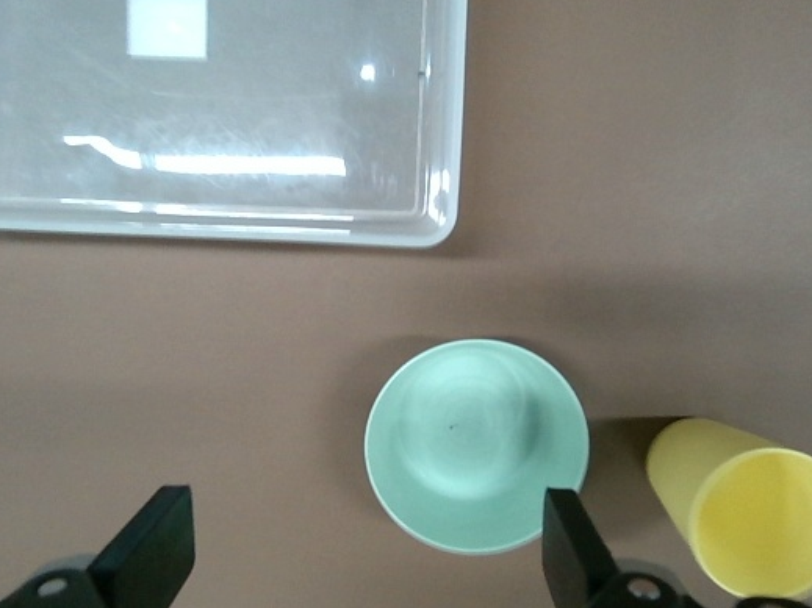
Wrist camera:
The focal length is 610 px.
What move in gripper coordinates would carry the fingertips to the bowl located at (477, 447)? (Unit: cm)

5.4 centimeters right, then 4.8 centimeters down, then 20.1 centimeters forward

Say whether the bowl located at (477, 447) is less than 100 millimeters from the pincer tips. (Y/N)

N

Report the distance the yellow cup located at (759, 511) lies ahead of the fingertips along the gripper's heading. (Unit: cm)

17.0 centimeters

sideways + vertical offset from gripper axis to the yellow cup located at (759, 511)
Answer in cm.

21.0 centimeters right, then 7.5 centimeters down

